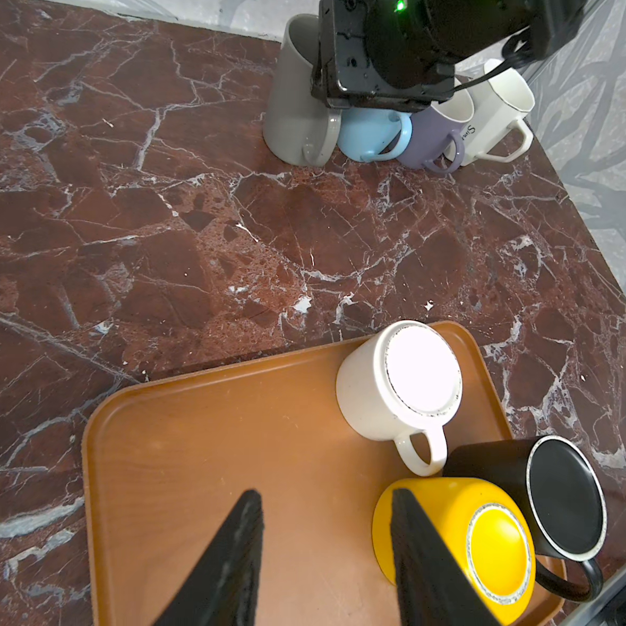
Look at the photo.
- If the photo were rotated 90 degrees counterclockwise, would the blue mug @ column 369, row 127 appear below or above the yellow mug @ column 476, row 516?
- Below.
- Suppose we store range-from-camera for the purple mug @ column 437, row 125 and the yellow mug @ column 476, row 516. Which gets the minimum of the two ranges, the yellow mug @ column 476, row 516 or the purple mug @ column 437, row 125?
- The yellow mug.
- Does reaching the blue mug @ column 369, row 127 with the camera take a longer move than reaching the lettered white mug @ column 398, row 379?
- Yes.
